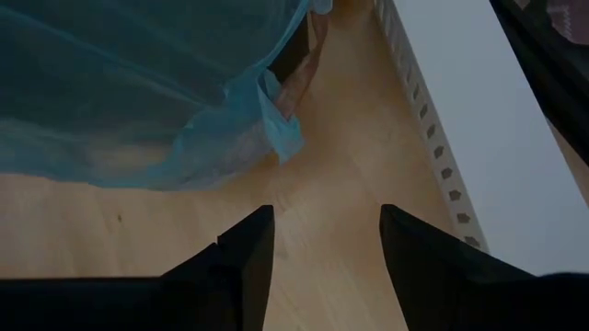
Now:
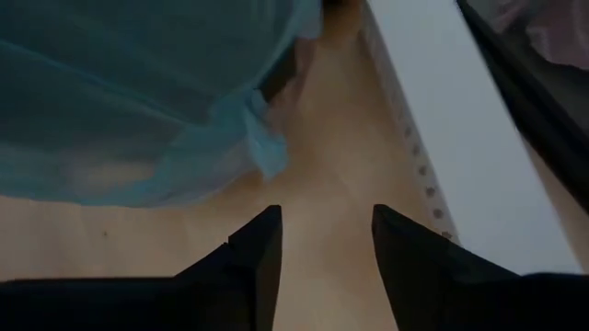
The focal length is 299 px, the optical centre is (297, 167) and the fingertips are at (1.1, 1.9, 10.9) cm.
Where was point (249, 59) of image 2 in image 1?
[261, 34]
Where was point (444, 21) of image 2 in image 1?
out of view
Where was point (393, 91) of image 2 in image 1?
[408, 70]
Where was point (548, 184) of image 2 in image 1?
[574, 166]
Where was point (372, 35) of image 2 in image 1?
[386, 11]
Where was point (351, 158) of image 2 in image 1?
[364, 141]
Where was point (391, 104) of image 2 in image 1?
[406, 84]
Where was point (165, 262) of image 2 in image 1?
[175, 250]
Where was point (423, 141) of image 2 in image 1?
[440, 121]
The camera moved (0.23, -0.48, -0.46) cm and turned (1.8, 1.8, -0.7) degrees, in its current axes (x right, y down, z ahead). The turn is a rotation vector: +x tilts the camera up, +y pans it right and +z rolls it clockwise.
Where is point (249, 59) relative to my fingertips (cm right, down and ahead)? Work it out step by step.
In image 1: (261, 34)
Lens distortion: small
Corrected for the turn = (261, 34) rotated by (-1.8, -1.8, 0.7) degrees = (254, 44)
Disparity in y = 44 − 59 = -15 px
Pixels from centre = 44 − 167 = -123 px
Depth = (focal length × move down − pixels from centre × move ahead) / disparity = (299 × (-0.48) − (-123) × (-0.46)) / (-15) = (-143.52 − 56.58) / (-15) = -200.1 / (-15) = 13.3 cm
Right of the camera = (x − centre x) × depth / focal length = (249 − 297) × 13.3 / 299 = -2.1 cm
Down from the camera = (y − centre y) × depth / focal length = (59 − 167) × 13.3 / 299 = -4.8 cm
From the fingertips = (right, down, depth) − fingertips = (-2.1, -4.8, 13.3) − (1.1, 1.9, 10.9) = (-3.2, -6.7, 2.4) cm
If I closed now, would that point be between the fingertips? no
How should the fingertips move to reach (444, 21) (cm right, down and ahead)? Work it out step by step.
In image 1: out of view, so can't triangulate
Depth by eye ≈ 18.8 cm
Right of the camera = (x − centre x) × depth / focal length = (444 − 297) × 18.8 / 299 = 9.2 cm
Down from the camera = (y − centre y) × depth / focal length = (21 − 167) × 18.8 / 299 = -9.2 cm
From the fingertips = (right, down, depth) − fingertips = (9.2, -9.2, 18.8) − (1.1, 1.9, 10.9) = (8.1, -11.1, 7.9) cm
If I closed now, would that point be between the fingertips? no
